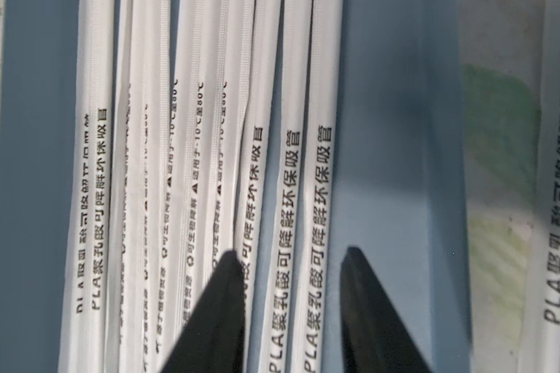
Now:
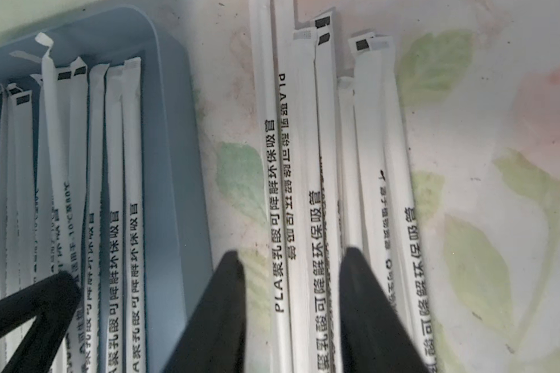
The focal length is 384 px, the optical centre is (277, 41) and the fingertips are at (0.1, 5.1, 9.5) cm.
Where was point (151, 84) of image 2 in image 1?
out of view
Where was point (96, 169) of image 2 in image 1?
[266, 70]
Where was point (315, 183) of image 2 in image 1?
out of view
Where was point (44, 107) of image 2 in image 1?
out of view
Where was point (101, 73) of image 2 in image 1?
out of view
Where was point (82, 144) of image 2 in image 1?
[245, 31]
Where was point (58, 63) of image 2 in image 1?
out of view
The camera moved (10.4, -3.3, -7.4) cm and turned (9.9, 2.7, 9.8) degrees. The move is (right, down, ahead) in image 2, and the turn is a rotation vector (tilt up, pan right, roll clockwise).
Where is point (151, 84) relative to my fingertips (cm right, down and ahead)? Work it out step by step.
Same point in image 1: out of view, so can't triangulate
Estimated depth ≈ 23.9 cm
Right of the camera ≈ -7.8 cm
Down from the camera ≈ 2.5 cm
Offset = (right, down, depth) − fingertips = (-7.8, 2.5, 23.9) − (0.1, 5.1, 9.5) = (-7.9, -2.6, 14.4) cm
If I closed now, would that point be between the fingertips? no
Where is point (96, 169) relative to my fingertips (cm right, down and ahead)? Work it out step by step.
Same point in image 1: (266, 70)
Lens distortion: small
With the camera's turn undone = (266, 70) rotated by (-9.9, -2.7, -9.8) degrees = (258, 141)
Shift in x = 258 − 96 = 162 px
Pixels from centre = 258 − 277 = -19 px
Depth = (focal length × move right − pixels from centre × move ahead) ÷ shift = (384 × 10.4 − (-19) × (-7.4)) ÷ 162 = (3993.6 − 140.6) ÷ 162 = 3853 ÷ 162 = 23.8 cm
Right of the camera ≈ -11.2 cm
Down from the camera ≈ 7.4 cm
Offset = (right, down, depth) − fingertips = (-11.2, 7.4, 23.8) − (0.1, 5.1, 9.5) = (-11.3, 2.3, 14.3) cm
If I closed now, would that point be between the fingertips? no
